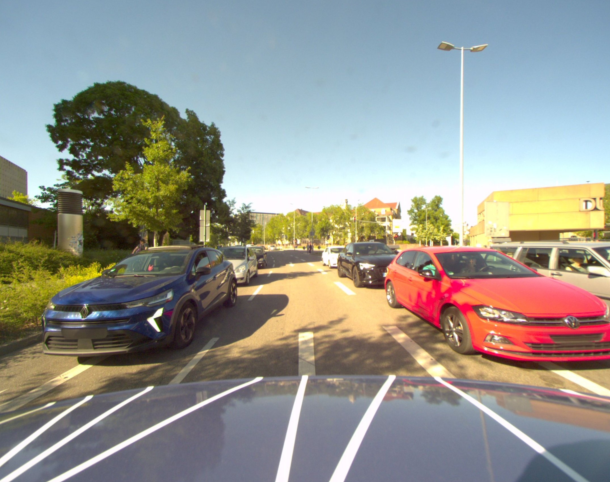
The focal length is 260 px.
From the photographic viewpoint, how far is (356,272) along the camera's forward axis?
29.7 feet

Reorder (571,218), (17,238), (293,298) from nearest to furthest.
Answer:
(293,298), (17,238), (571,218)

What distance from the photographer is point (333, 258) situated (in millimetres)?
16191

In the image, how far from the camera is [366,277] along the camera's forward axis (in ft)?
27.5

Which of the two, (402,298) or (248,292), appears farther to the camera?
(248,292)

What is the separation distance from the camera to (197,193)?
101 feet

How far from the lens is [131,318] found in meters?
3.25

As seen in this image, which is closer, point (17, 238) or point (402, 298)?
point (402, 298)

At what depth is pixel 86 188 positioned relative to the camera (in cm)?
2900

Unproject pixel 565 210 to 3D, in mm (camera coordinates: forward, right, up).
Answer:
(27634, 27750, 3177)

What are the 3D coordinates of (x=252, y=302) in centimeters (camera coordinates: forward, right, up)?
(763, -157, -185)

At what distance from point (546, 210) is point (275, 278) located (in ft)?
106

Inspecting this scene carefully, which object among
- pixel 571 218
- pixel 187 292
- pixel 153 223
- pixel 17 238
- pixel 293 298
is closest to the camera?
pixel 187 292

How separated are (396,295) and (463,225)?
1084 centimetres

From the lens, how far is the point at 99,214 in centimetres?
3559

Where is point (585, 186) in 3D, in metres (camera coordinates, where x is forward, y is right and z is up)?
(26.97, 29.12, 5.59)

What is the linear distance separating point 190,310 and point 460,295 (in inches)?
159

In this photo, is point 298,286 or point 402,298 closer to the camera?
point 402,298

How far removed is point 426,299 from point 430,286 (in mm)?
297

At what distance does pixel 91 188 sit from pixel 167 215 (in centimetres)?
2742

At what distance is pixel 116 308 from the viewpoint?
3265 mm

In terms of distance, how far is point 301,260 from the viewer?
2653 cm

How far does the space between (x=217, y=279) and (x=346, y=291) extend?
4822 mm
